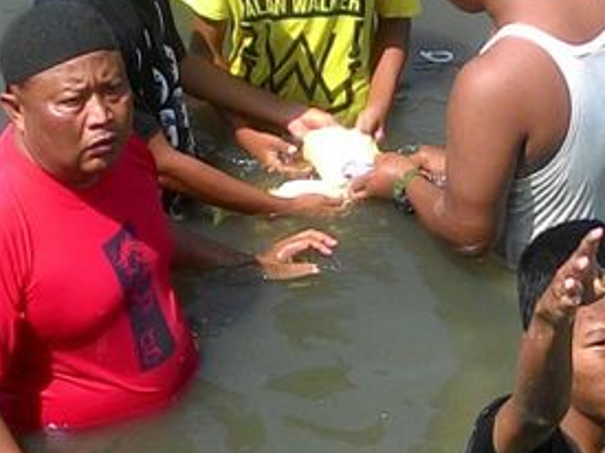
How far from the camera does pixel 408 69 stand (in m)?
7.49

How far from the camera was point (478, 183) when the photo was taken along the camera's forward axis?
17.8ft

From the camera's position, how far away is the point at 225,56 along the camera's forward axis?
6.53 metres

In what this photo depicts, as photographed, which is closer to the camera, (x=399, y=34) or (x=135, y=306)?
(x=135, y=306)

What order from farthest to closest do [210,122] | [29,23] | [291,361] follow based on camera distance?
[210,122] > [291,361] > [29,23]

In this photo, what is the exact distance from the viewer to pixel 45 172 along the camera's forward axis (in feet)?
15.8

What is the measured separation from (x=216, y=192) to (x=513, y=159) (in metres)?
1.03

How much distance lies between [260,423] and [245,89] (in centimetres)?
145

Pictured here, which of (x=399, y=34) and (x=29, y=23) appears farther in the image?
(x=399, y=34)

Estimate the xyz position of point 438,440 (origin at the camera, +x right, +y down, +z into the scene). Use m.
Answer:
(0.39, 0.62, 5.37)

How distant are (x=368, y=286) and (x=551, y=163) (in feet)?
2.93

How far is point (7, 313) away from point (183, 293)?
4.14 ft

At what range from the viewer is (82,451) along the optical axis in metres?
5.22

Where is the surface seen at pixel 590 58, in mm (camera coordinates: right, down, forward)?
(830, -485, 5374)

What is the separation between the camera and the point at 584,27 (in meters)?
5.40

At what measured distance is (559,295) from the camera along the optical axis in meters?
3.01

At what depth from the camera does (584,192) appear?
5.52 m

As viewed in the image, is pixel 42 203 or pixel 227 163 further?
pixel 227 163

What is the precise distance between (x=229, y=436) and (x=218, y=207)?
3.40 ft

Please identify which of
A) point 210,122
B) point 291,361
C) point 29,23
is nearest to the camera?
point 29,23

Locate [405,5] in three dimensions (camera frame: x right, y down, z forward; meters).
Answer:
(0.36, -0.77, 6.57)

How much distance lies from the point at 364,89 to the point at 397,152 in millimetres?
319

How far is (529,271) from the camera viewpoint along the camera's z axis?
3.71m
